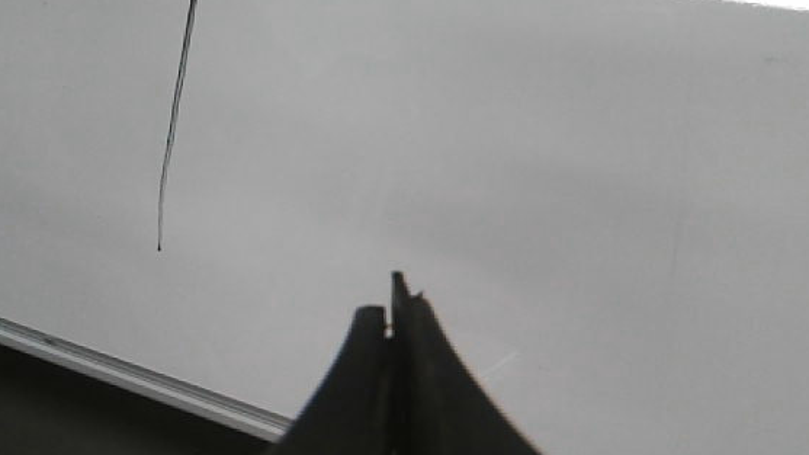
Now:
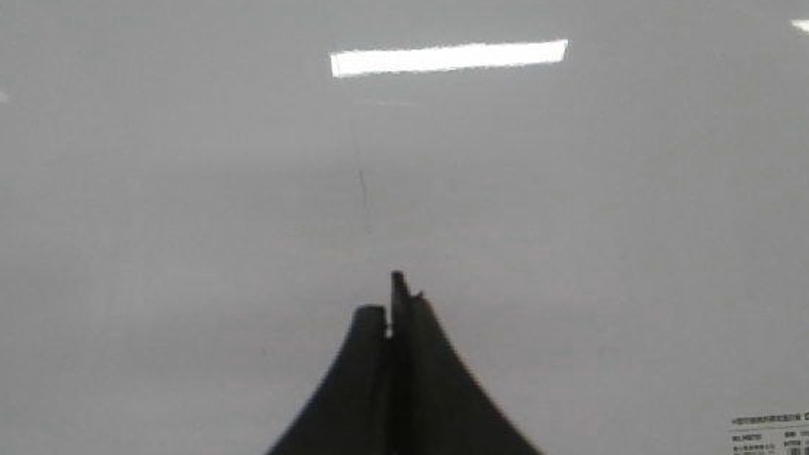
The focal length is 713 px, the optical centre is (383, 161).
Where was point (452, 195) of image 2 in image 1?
[764, 302]
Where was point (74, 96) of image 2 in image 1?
[436, 115]
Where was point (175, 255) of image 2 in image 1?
[485, 268]
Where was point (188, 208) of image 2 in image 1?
[506, 235]
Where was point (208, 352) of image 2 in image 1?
[491, 354]
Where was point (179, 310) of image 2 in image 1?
[476, 313]
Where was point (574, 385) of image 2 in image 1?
out of view
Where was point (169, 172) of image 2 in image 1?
[498, 200]
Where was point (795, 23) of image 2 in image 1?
out of view
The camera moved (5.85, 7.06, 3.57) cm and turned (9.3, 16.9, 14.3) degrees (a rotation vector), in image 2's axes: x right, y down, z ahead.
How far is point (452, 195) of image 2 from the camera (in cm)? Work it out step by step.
Match in image 1: (764, 302)
Lens distortion: small
Without the rotation = (764, 302) rotated by (-9.3, -16.9, -14.3) degrees = (568, 336)
Parallax in y = 336 - 195 = 141 px
Pixels from centre = 336 - 161 = 175 px
Depth = (focal length * move down - pixels from centre * move ahead) / parallax = (713 * 7.06 - 175 * 3.57) / 141 = (5033.78 - 624.75) / 141 = 4409.03 / 141 = 31.3 cm
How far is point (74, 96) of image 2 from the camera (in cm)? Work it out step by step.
Match in image 1: (436, 115)
Lens distortion: small
Without the rotation = (436, 115) rotated by (-9.3, -16.9, -14.3) degrees = (226, 246)
Parallax in x = 226 - 74 = 152 px
Pixels from centre = 226 - 383 = -157 px
Depth = (focal length * move right - pixels from centre * move ahead) / parallax = (713 * 5.85 - (-157) * 3.57) / 152 = (4171.05 - (-560.49)) / 152 = 4731.54 / 152 = 31.1 cm
